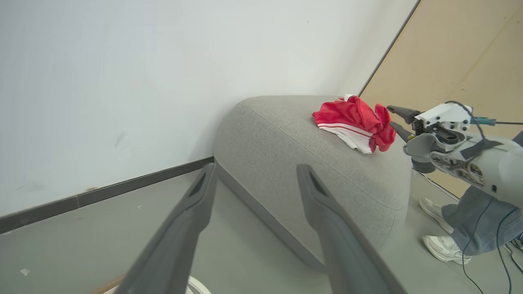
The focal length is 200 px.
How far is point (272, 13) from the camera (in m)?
0.559
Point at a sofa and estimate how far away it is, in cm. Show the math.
Location: (283, 141)
Edges: (246, 99), (390, 237)
Apparent size = sqrt((390 - 246)^2 + (237 - 99)^2) = 199 px
Actual size: about 50.1 cm
Distance from the camera = focal length * actual size / apparent size = 200 * 50.1 / 199 = 50.4 cm
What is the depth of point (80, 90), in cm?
35.5
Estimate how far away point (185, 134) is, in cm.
61.8
